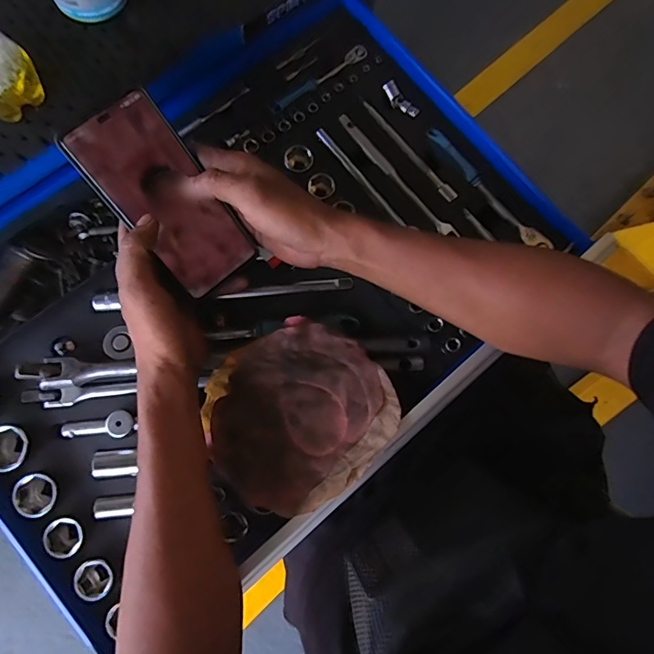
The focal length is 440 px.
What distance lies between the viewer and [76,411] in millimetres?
410

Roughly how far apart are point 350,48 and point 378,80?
0.150 feet

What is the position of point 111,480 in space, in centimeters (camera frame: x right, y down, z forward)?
(-19.7, 14.0, 40.3)

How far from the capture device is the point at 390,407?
399mm

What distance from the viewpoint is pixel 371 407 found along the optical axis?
1.305 ft

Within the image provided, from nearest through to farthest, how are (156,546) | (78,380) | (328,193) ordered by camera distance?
(156,546)
(78,380)
(328,193)

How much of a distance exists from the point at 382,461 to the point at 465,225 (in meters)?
0.26

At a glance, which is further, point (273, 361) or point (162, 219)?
point (273, 361)

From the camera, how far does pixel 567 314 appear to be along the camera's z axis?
0.35 metres

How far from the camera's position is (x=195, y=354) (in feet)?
1.24

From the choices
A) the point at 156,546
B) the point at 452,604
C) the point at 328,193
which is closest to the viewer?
the point at 156,546

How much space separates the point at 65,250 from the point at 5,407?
6.32 inches

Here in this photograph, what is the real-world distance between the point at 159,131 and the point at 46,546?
1.179ft

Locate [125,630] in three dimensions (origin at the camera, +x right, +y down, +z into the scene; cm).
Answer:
(-13.6, 20.5, 29.8)

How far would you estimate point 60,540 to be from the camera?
1.289 feet

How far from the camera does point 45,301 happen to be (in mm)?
443

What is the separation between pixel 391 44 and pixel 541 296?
335mm

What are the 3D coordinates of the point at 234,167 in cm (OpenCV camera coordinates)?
(-7.5, -12.8, 35.4)

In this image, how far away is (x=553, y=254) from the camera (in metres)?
0.36

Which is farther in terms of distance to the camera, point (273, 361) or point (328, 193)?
point (328, 193)

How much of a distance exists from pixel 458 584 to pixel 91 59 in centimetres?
54.5

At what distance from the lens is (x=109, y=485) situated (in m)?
0.40

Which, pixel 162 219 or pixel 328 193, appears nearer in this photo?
pixel 162 219
